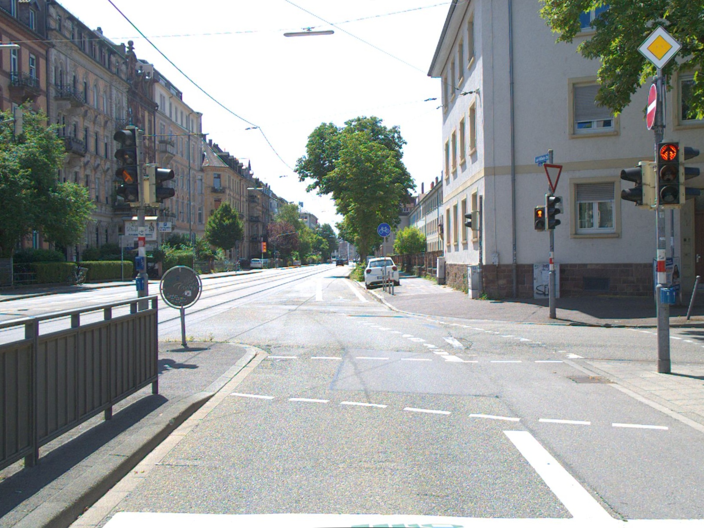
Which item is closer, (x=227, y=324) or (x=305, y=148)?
(x=227, y=324)

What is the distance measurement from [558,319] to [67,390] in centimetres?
1448

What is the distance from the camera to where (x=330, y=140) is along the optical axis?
60.1 metres

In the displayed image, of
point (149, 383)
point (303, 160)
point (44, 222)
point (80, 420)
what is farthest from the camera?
point (303, 160)

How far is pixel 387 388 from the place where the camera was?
8528 millimetres

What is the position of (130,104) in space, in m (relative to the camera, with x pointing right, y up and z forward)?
(-21.00, 14.41, 67.92)

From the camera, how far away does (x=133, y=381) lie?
6881mm

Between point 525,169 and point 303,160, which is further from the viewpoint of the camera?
point 303,160

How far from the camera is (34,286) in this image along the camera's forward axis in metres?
37.4

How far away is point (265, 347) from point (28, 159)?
28991mm

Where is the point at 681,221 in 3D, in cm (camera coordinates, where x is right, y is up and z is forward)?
(981, 121, 2092)

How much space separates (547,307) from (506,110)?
653 centimetres

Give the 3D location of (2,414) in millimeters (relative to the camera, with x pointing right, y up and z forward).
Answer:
(-2141, -881, 4417)

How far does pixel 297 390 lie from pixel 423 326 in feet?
26.1

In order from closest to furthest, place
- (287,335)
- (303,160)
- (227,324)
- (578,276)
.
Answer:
(287,335) → (227,324) → (578,276) → (303,160)

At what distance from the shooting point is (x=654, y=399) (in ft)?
26.3

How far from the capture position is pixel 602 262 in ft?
71.9

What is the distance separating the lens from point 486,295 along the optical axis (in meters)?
23.1

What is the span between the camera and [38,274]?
37942mm

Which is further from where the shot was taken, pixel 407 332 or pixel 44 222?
pixel 44 222

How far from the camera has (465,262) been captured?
28031 mm

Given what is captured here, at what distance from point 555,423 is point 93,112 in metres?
58.7

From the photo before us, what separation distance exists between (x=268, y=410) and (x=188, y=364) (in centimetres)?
323
